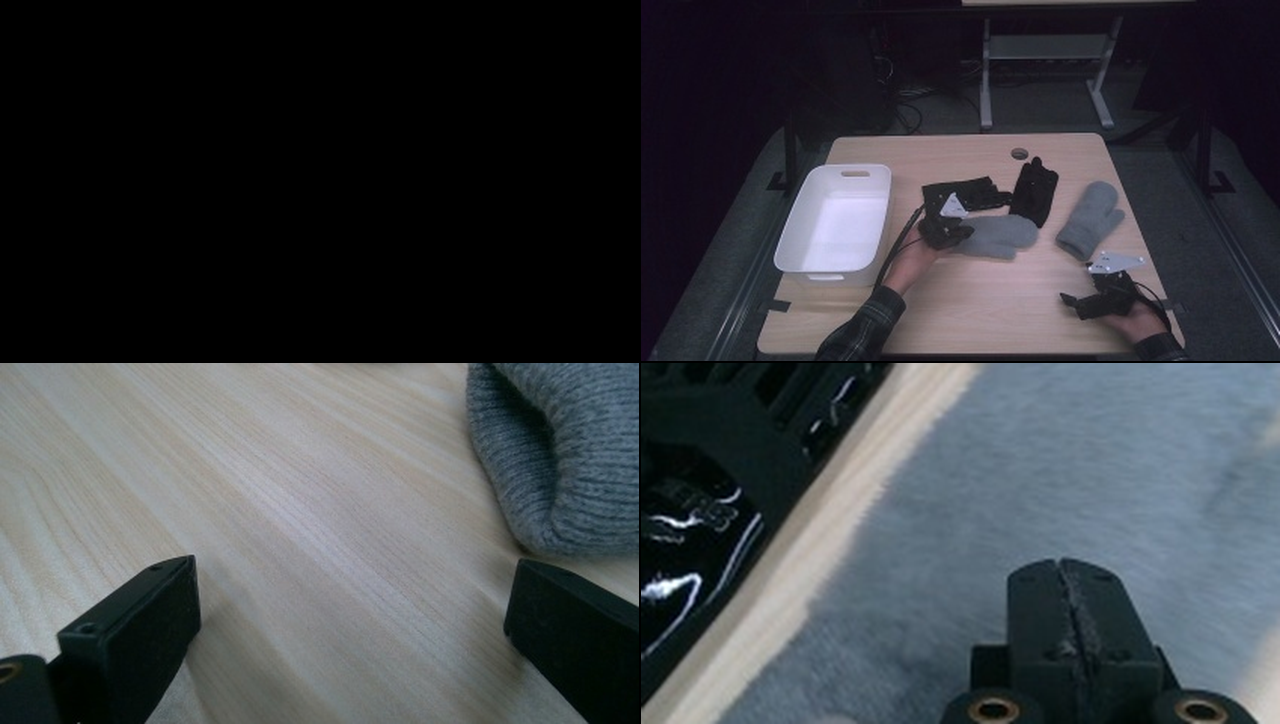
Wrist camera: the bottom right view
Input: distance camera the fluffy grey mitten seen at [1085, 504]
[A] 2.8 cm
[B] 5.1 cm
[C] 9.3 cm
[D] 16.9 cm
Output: D
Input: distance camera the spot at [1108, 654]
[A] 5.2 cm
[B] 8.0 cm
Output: B
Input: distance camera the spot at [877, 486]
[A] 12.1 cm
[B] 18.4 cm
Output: B
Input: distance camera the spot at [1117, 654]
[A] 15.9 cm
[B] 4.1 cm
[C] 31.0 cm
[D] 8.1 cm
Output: D
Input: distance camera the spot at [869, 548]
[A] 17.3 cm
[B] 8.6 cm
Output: A
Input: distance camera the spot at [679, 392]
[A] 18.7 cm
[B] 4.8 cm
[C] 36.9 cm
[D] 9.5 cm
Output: A
